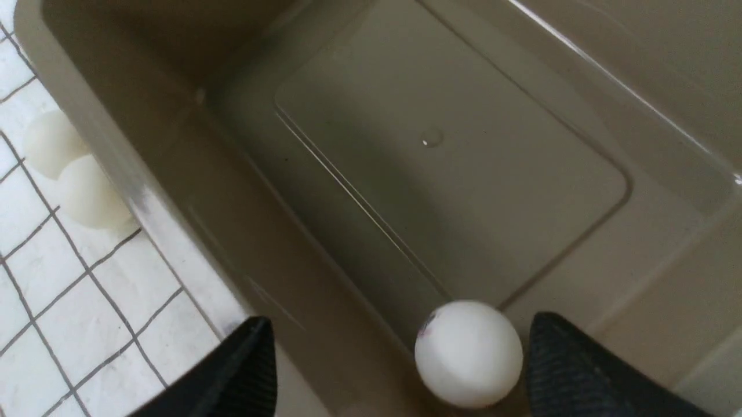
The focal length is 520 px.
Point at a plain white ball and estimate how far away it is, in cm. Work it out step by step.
Pixel: (467, 345)
Endpoints: (424, 324), (514, 385)
Span in the image = √((514 - 424)² + (385 - 324)²) = 109 px
True span ≈ 3.8 cm
Distance = focal length × true span / span in the image = 520 × 3.8 / 109 = 18.1 cm
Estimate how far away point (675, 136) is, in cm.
24.4
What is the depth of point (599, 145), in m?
0.250
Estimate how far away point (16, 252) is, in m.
0.300
